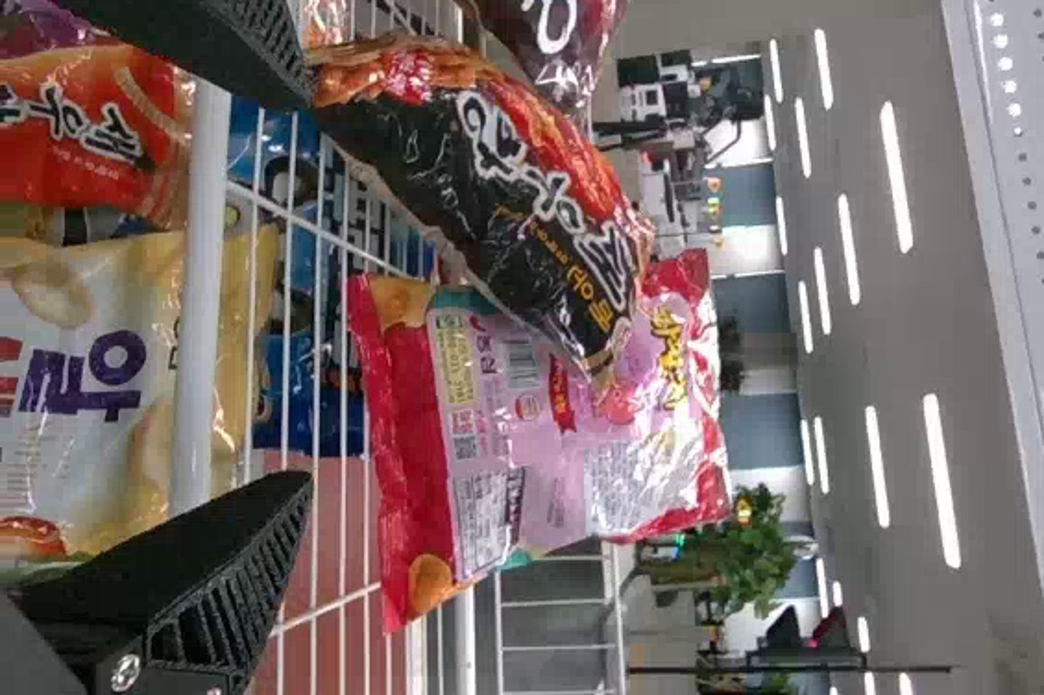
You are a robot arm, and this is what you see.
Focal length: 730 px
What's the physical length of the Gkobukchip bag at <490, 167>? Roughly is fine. 19 cm
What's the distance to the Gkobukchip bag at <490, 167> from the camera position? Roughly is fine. 35 cm
